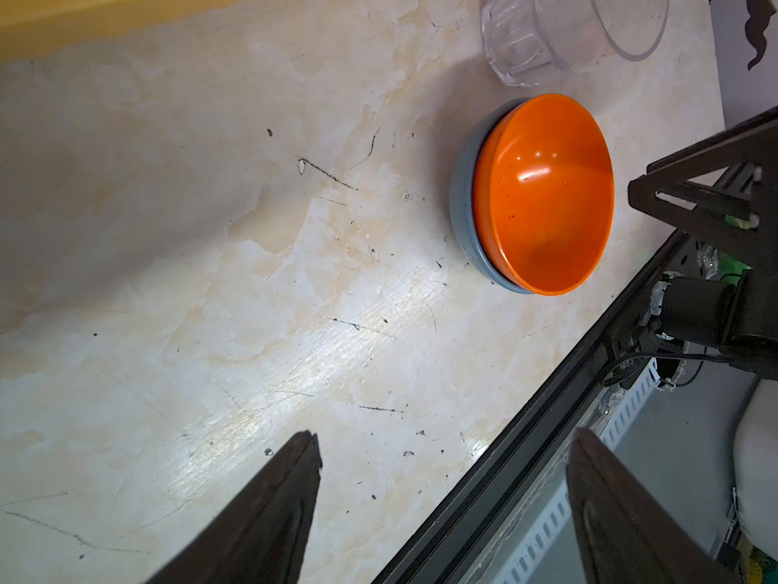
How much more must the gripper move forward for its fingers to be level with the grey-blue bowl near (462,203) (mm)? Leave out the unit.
135
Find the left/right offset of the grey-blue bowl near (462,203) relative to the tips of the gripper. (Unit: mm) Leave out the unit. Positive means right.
16
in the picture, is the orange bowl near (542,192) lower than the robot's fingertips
no
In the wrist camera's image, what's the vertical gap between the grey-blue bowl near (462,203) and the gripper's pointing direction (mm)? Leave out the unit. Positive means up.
17
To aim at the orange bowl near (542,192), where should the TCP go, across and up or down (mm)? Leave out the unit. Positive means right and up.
78, 5
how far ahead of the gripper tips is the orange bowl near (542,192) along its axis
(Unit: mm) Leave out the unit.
187
